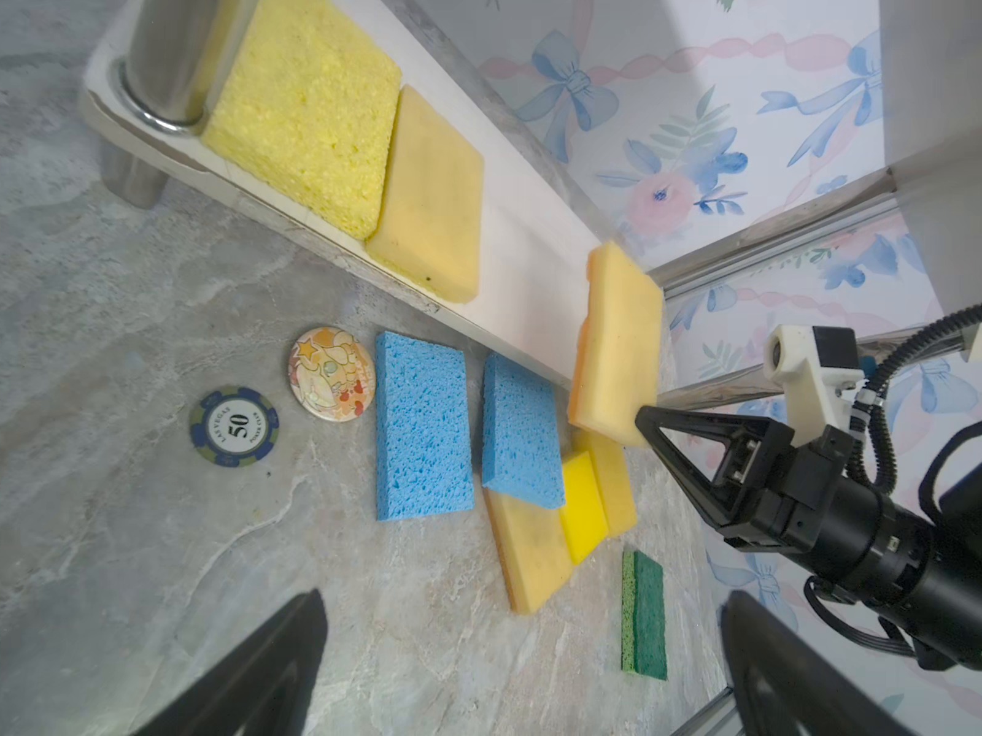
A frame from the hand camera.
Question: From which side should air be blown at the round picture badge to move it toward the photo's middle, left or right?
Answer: left

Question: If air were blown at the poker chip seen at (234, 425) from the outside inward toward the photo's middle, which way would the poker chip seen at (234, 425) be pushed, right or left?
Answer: right

